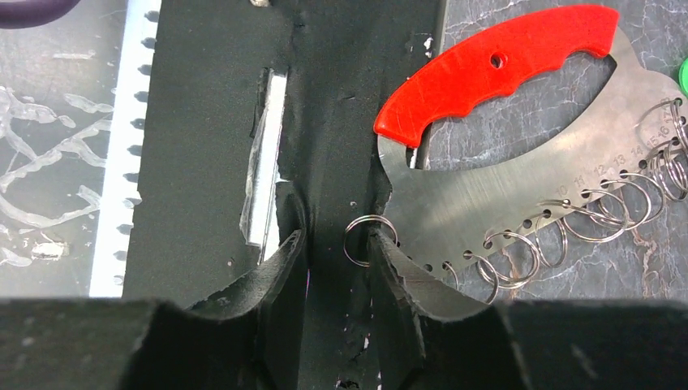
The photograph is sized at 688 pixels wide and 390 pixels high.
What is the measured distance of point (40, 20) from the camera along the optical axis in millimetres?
137

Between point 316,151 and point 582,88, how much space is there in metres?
0.12

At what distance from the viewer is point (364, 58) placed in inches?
5.83

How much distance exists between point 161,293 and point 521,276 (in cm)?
15.5

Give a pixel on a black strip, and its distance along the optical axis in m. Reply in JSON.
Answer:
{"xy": [203, 162], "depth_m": 0.143}

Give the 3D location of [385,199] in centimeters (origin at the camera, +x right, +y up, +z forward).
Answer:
(1.9, -0.1, 15.2)

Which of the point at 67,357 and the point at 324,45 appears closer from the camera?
the point at 67,357

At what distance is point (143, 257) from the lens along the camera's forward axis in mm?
143

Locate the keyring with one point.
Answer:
[514, 259]

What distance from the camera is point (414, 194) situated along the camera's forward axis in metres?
0.15

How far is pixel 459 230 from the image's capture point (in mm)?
152

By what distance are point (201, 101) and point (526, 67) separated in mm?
136

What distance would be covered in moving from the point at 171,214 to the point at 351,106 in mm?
87

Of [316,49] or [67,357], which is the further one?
[316,49]

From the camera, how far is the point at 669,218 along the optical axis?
6.34 inches

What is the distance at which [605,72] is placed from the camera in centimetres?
15.7

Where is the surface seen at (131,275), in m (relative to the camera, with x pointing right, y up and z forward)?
(-0.086, -0.033, 0.142)

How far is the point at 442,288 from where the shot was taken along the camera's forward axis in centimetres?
8.5
